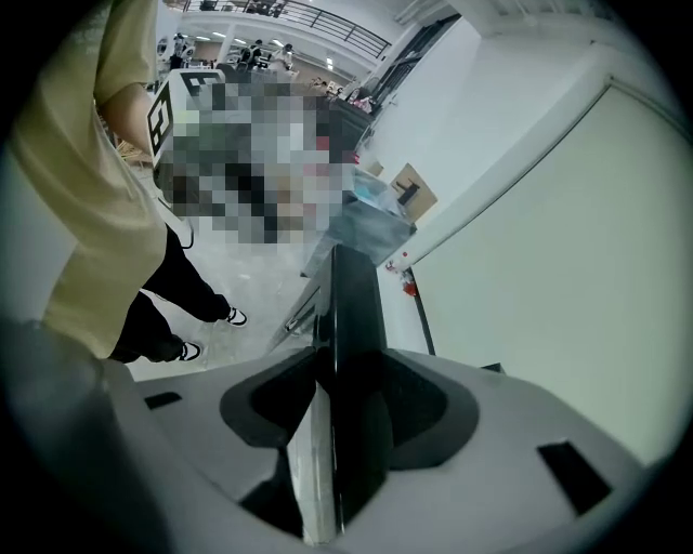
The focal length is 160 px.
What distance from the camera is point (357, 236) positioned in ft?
3.350

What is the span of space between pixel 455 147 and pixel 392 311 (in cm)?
123.1

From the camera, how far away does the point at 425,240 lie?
1073 millimetres

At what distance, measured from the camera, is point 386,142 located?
173.9cm

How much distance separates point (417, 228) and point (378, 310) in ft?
3.385

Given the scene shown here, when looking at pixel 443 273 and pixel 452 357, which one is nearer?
pixel 452 357

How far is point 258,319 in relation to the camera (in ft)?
3.323

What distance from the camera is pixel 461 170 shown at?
0.787m

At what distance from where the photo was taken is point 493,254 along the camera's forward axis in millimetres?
744

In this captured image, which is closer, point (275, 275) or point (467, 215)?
point (467, 215)

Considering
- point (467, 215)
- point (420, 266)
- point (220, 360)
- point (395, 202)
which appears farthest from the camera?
point (420, 266)

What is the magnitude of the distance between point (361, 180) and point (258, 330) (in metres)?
1.296

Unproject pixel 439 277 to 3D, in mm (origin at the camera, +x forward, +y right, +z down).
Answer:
(1051, 625, 48)

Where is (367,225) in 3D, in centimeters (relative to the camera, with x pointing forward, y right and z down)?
(94.6, 11.3, -26.6)

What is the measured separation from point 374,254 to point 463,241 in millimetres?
622

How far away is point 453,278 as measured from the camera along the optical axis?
0.954 m

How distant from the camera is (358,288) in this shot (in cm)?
13.1
